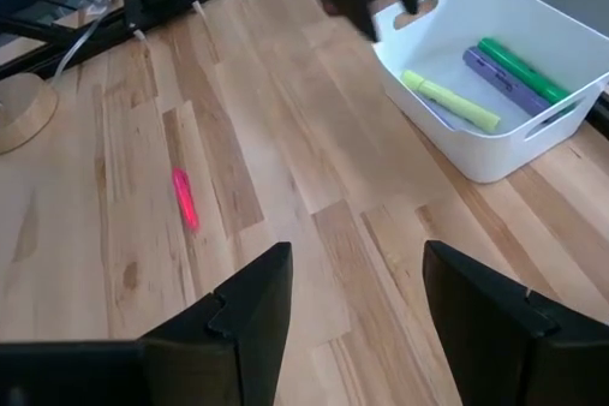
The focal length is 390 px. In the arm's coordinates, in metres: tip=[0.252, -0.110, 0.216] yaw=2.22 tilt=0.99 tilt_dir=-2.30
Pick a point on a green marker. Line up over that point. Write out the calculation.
Green marker: pixel (536, 81)
Where the gripper would land: (421, 379)
Error right in the image: about 0.144 m
Error up in the image: about 0.250 m
Image right, in the arm's axes = (cos(yaw), sin(yaw)) = (cos(2.22), sin(2.22)) = (-0.605, 0.797)
Image up, in the arm's axes = (-sin(yaw), cos(yaw)) = (-0.797, -0.605)
Move = error right * image right + error up * image up = 0.144 * (-0.605, 0.797) + 0.250 * (-0.797, -0.605) = (-0.286, -0.036) m
Goal = tip + move = (0.252, -0.110) + (-0.286, -0.036) = (-0.034, -0.146) m
Distance to move = sqrt((-0.286)^2 + (-0.036)^2) = 0.288 m
Lined up before the move (within 0.02 m)? 0.288 >= 0.02, so no
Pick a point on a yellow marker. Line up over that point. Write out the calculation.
Yellow marker: pixel (469, 111)
Where the gripper would land: (421, 379)
Error right in the image: about 0.079 m
Error up in the image: about 0.234 m
Image right, in the arm's axes = (cos(yaw), sin(yaw)) = (cos(2.22), sin(2.22)) = (-0.605, 0.797)
Image up, in the arm's axes = (-sin(yaw), cos(yaw)) = (-0.797, -0.605)
Move = error right * image right + error up * image up = 0.079 * (-0.605, 0.797) + 0.234 * (-0.797, -0.605) = (-0.234, -0.079) m
Goal = tip + move = (0.252, -0.110) + (-0.234, -0.079) = (0.018, -0.189) m
Distance to move = sqrt((-0.234)^2 + (-0.079)^2) = 0.247 m
Lined up before the move (within 0.02 m)? 0.247 >= 0.02, so no
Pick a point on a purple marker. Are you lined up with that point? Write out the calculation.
Purple marker: pixel (482, 64)
Where the gripper would land: (421, 379)
Error right in the image: about 0.104 m
Error up in the image: about 0.293 m
Image right, in the arm's axes = (cos(yaw), sin(yaw)) = (cos(2.22), sin(2.22)) = (-0.605, 0.797)
Image up, in the arm's axes = (-sin(yaw), cos(yaw)) = (-0.797, -0.605)
Move = error right * image right + error up * image up = 0.104 * (-0.605, 0.797) + 0.293 * (-0.797, -0.605) = (-0.296, -0.094) m
Goal = tip + move = (0.252, -0.110) + (-0.296, -0.094) = (-0.044, -0.204) m
Distance to move = sqrt((-0.296)^2 + (-0.094)^2) = 0.311 m
Lined up (within 0.02 m)? 0.311 >= 0.02, so no
